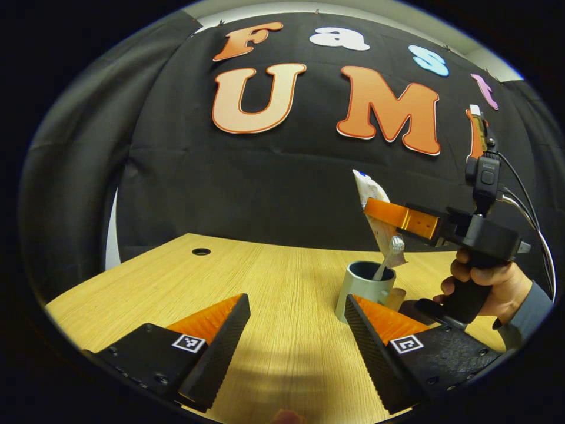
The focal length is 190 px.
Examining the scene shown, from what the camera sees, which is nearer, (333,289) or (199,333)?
(199,333)

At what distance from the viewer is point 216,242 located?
61.1 centimetres

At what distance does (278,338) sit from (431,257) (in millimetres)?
680

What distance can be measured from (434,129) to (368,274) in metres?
0.623

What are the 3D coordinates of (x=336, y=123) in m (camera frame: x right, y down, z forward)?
(0.159, -0.311, 0.502)

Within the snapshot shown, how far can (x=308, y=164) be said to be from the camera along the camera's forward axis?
0.553 m

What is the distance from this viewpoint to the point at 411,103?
0.429m

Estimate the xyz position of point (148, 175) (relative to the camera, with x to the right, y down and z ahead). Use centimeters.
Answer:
(-52.0, -16.3, 58.0)

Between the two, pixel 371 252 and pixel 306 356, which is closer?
pixel 306 356

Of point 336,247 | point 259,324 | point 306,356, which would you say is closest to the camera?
point 306,356

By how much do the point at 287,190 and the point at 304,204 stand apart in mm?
74

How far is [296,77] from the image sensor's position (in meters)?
0.463

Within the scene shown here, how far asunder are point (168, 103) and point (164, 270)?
2.150 ft

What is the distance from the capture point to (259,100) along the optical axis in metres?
0.506

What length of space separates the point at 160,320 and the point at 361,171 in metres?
0.656

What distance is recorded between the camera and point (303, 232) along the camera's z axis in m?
0.624

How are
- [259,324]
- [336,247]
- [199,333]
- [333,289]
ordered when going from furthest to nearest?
[336,247] > [333,289] > [259,324] > [199,333]

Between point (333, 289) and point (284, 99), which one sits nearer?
point (333, 289)

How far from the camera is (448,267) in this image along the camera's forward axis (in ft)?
1.469

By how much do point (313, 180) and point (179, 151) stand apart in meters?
0.492

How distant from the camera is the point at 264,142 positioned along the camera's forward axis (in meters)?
0.547

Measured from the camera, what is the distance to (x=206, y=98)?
51.8 cm

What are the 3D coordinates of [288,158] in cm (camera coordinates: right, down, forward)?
(1.5, -18.5, 55.5)
